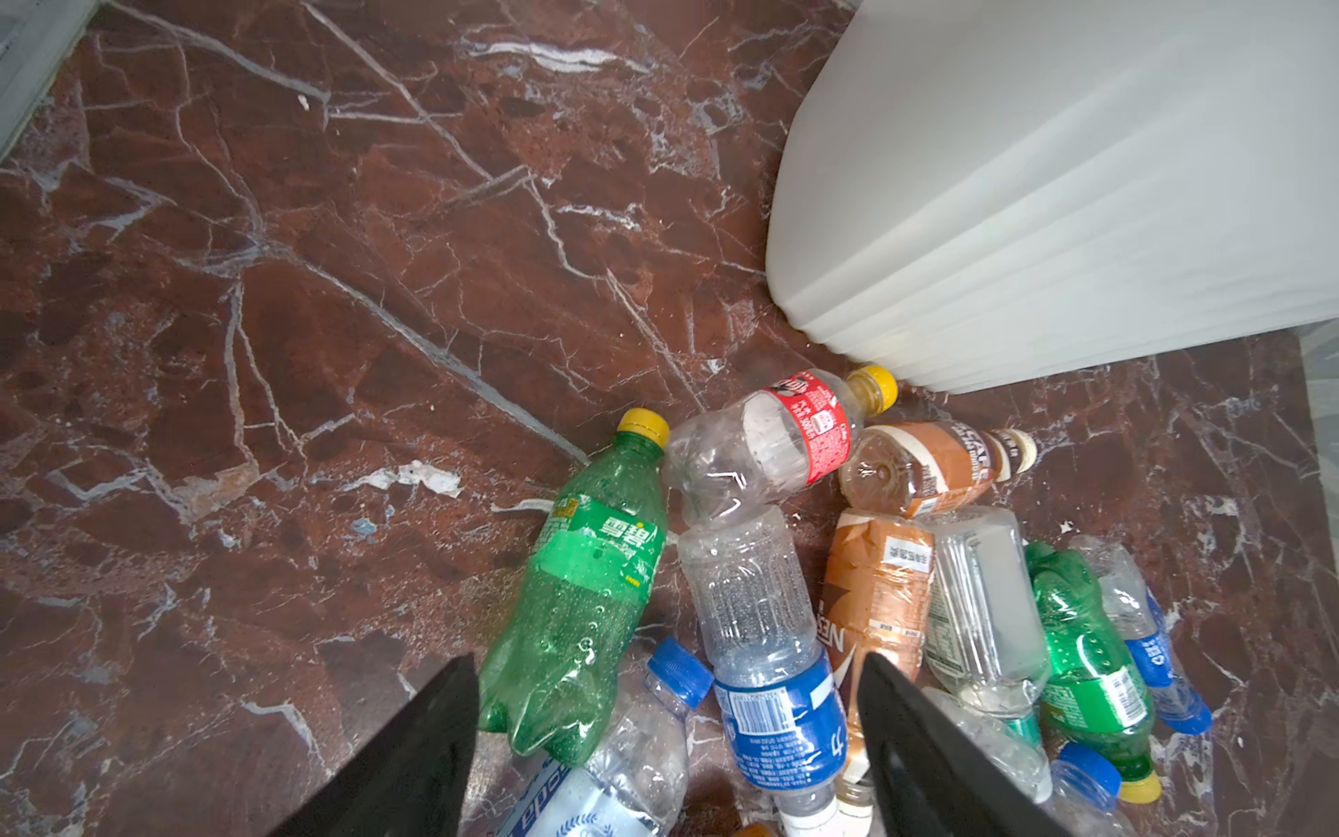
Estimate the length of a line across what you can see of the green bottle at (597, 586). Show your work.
Real size: about 5.8 cm
Opposite edges: (528, 564), (646, 602)
Size in pixels = sqrt((646 - 528)^2 + (602 - 564)^2) = 124 px
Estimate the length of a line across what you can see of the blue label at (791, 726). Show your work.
Real size: about 5.8 cm
Opposite edges: (730, 743), (844, 713)
Size in pixels = sqrt((844 - 730)^2 + (743 - 713)^2) = 118 px
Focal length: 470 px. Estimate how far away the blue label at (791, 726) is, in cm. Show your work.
Distance from the camera = focal length * real size / size in pixels = 470 * 5.8 / 118 = 23.1 cm
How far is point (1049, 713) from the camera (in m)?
0.319
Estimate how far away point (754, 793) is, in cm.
27.4
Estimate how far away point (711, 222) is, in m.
0.339
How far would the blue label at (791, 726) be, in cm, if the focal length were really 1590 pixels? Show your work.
Distance from the camera = focal length * real size / size in pixels = 1590 * 5.8 / 118 = 78.2 cm
